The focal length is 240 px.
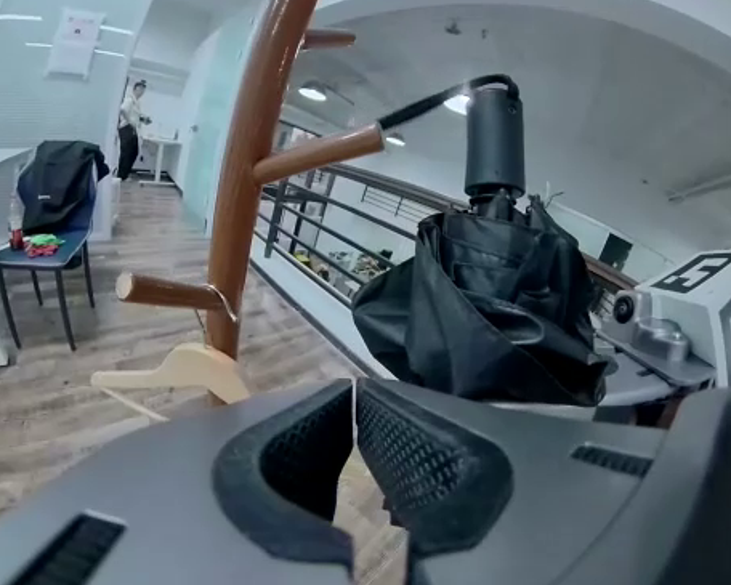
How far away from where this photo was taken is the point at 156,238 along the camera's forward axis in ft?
5.807

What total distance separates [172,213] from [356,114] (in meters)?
4.644

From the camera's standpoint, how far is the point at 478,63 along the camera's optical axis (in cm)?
264.6

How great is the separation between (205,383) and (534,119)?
565.4 centimetres

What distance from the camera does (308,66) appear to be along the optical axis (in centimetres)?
360.3

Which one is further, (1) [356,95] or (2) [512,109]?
(1) [356,95]

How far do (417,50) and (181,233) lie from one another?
14.846 feet

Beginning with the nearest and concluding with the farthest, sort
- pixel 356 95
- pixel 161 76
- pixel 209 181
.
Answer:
pixel 209 181 → pixel 161 76 → pixel 356 95

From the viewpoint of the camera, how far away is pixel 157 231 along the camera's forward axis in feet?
6.164

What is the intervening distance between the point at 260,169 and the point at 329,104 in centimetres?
622.3

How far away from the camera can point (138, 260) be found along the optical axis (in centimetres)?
142.6

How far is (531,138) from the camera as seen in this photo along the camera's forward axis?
392.9 cm

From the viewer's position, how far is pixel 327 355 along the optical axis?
1385mm

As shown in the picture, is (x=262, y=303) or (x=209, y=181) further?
(x=209, y=181)

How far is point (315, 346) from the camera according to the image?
4.633 ft

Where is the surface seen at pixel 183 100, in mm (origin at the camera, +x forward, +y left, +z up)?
(2746, 3177, 3256)

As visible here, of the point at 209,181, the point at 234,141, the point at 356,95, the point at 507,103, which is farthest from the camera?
the point at 356,95

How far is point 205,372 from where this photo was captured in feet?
0.700

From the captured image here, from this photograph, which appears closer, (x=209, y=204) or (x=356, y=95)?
(x=209, y=204)

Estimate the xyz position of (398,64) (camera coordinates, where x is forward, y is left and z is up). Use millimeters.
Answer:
(3396, -689, 4283)

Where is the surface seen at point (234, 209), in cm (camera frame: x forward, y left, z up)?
(15.7, 9.6, 6.0)

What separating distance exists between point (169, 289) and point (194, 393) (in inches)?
42.31

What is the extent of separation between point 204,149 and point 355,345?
2.480 m
